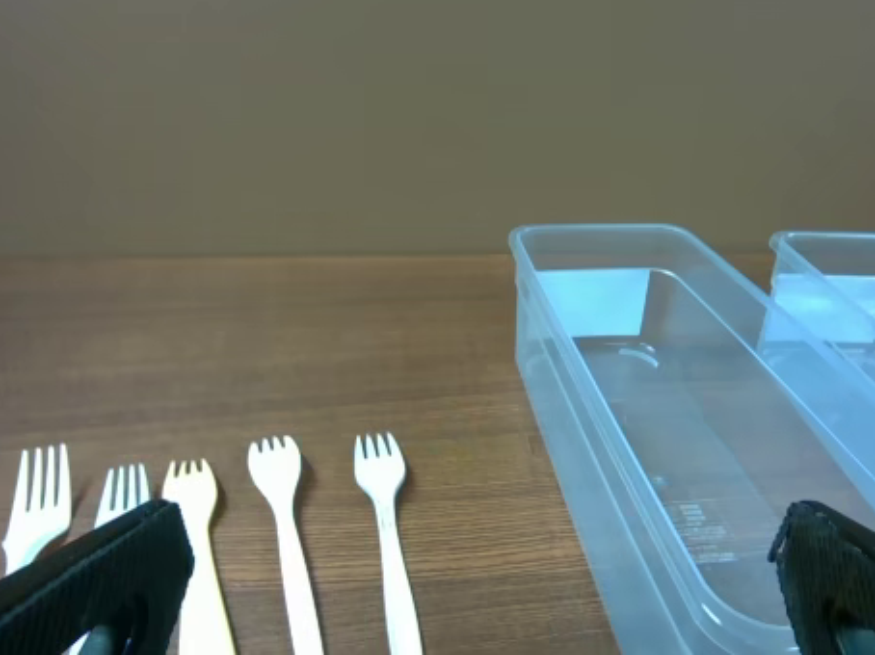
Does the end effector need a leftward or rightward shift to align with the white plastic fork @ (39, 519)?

left

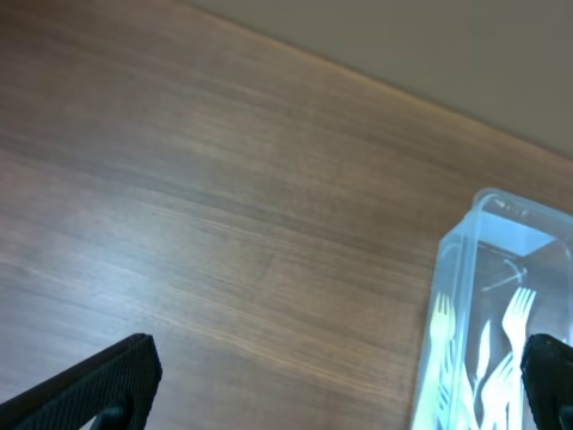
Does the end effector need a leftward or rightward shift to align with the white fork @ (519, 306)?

right

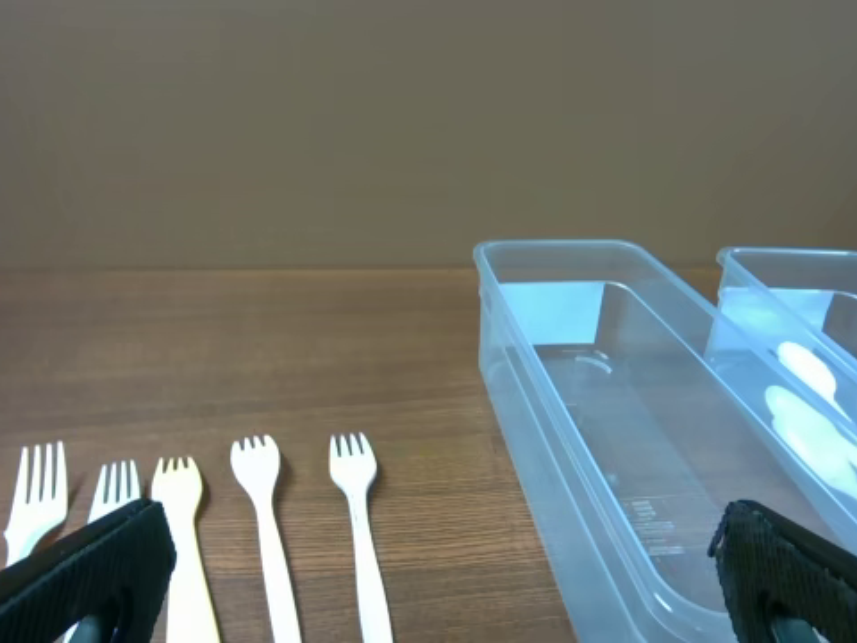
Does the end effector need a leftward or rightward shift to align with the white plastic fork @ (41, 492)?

left

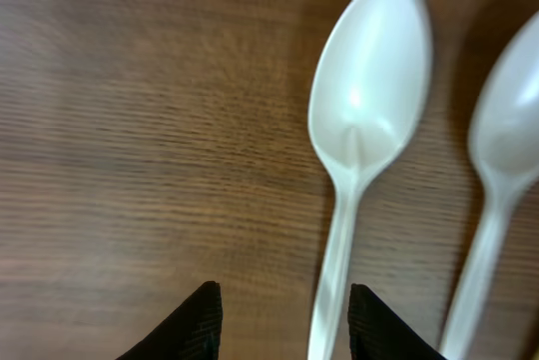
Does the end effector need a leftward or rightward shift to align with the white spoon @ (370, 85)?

right

